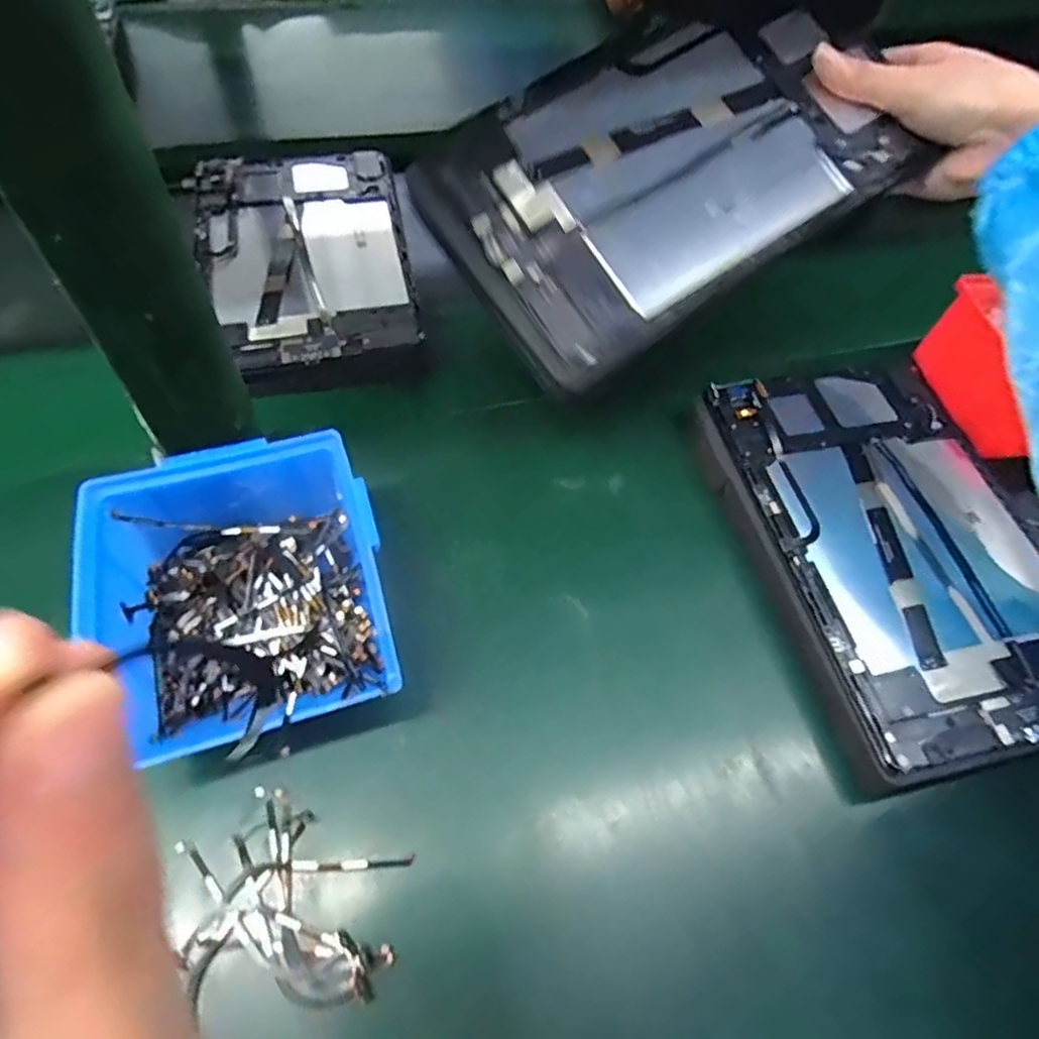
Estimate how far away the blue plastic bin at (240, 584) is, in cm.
31.1
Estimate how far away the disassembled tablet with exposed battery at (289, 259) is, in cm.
47.9
